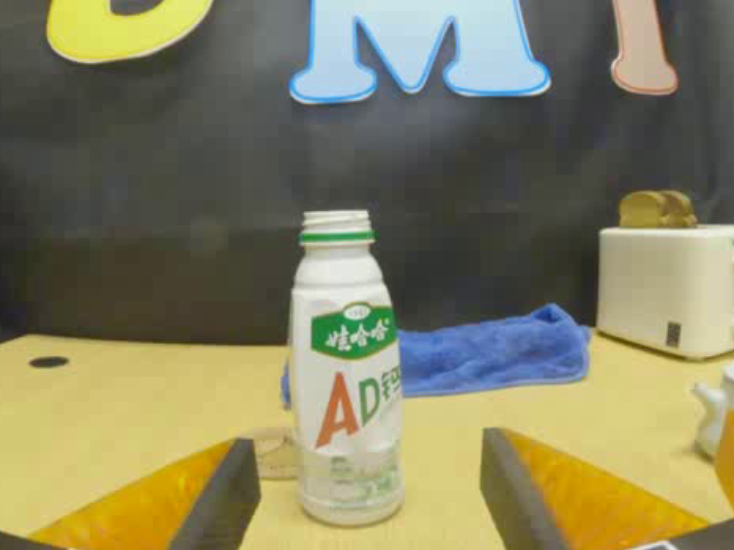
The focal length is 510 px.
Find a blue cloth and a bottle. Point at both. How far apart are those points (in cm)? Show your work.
Blue cloth: pixel (504, 352), depth: about 53.5 cm
Bottle: pixel (344, 317), depth: about 24.8 cm
Gap in the image plane: about 19.9 cm
Depth gap = 53.5 - 24.8 = 28.7 cm
Total distance = sqrt(gap in the image plane^2 + depth gap^2) = sqrt(19.9^2 + 28.7^2) = 34.9 cm
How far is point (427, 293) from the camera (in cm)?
69.4
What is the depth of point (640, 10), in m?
0.683
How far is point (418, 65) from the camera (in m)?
0.663
